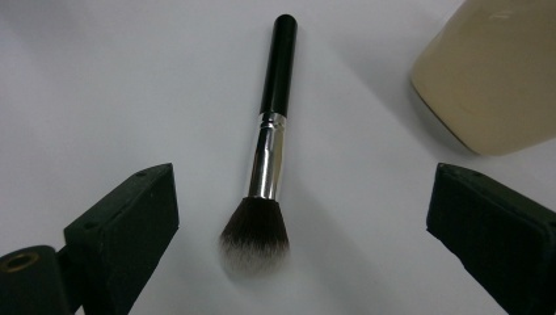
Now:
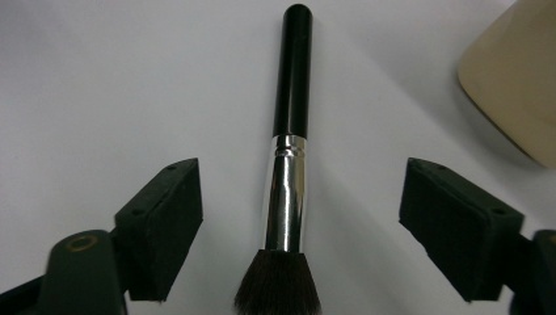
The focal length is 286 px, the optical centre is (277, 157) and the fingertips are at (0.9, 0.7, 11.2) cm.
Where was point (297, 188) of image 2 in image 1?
[275, 152]
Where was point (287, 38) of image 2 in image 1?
[276, 41]
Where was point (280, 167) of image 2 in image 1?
[263, 136]
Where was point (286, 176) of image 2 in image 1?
[267, 143]
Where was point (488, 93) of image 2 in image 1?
[432, 93]
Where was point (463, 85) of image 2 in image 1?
[416, 88]
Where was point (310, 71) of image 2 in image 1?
[292, 67]
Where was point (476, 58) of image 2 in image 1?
[422, 64]
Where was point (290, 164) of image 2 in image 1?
[271, 134]
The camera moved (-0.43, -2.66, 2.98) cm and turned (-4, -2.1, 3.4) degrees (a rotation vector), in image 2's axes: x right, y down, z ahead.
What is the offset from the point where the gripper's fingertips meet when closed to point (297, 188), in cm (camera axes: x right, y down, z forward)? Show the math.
Same point in image 1: (275, 152)
Lens distortion: small
With the camera's turn undone = (275, 152) rotated by (4, 2.1, -3.4) degrees = (285, 132)
Shift in y = 132 − 188 = -56 px
Pixels from centre = 132 − 157 = -25 px
Depth = (focal length × move down − pixels from centre × move ahead) ÷ shift = (286 × (-2.66) − (-25) × 2.98) ÷ (-56) = (-760.76 − (-74.5)) ÷ (-56) = -686.26 ÷ (-56) = 12.3 cm
Right of the camera = (x − centre x) × depth ÷ focal length = (297 − 277) × 12.3 ÷ 286 = 0.9 cm
Down from the camera = (y − centre y) × depth ÷ focal length = (188 − 157) × 12.3 ÷ 286 = 1.3 cm
From the fingertips = (right, down, depth) − fingertips = (0.9, 1.3, 12.3) − (0.9, 0.7, 11.2) = (0.0, 0.6, 1.1) cm
Between the fingers? maybe
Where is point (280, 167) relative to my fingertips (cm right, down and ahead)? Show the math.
Same point in image 1: (263, 136)
Lens distortion: small
With the camera's turn undone = (263, 136) rotated by (4, 2.1, -3.4) degrees = (272, 116)
Shift in y = 116 − 167 = -51 px
Pixels from centre = 116 − 157 = -41 px
Depth = (focal length × move down − pixels from centre × move ahead) ÷ shift = (286 × (-2.66) − (-41) × 2.98) ÷ (-51) = (-760.76 − (-122.18)) ÷ (-51) = -638.58 ÷ (-51) = 12.5 cm
Right of the camera = (x − centre x) × depth ÷ focal length = (280 − 277) × 12.5 ÷ 286 = 0.1 cm
Down from the camera = (y − centre y) × depth ÷ focal length = (167 − 157) × 12.5 ÷ 286 = 0.4 cm
From the fingertips = (right, down, depth) − fingertips = (0.1, 0.4, 12.5) − (0.9, 0.7, 11.2) = (-0.8, -0.3, 1.3) cm
Between the fingers? maybe
